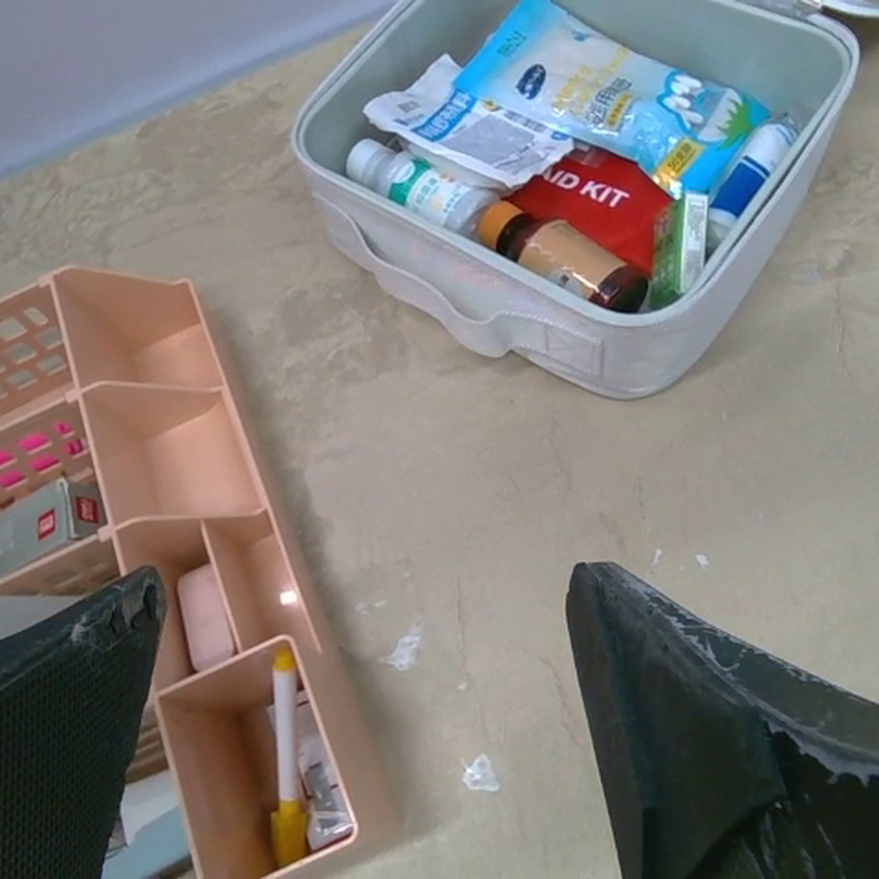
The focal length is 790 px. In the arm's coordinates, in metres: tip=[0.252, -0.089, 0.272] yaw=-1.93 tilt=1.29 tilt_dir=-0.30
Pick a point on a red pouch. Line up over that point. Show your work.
Red pouch: at (596, 193)
Going straight down, the gripper lands at: (499, 735)
Offset right in the picture ≈ 0.071 m
Offset up in the picture ≈ 0.299 m
Picture right, in the arm's axes = (cos(yaw), sin(yaw)) = (cos(-1.93), sin(-1.93)) = (-0.352, -0.936)
Picture up, in the arm's axes = (-sin(yaw), cos(yaw)) = (0.936, -0.352)
Move = offset right × picture right + offset up × picture up = 0.071 × (-0.352, -0.936) + 0.299 × (0.936, -0.352) = (0.255, -0.172) m
Goal = tip + move = (0.252, -0.089) + (0.255, -0.172) = (0.507, -0.261) m
Length of the move = √(0.255² + (-0.172)²) = 0.308 m
Lined up to begin with (within 0.02 m)? 0.308 ≥ 0.02, so no
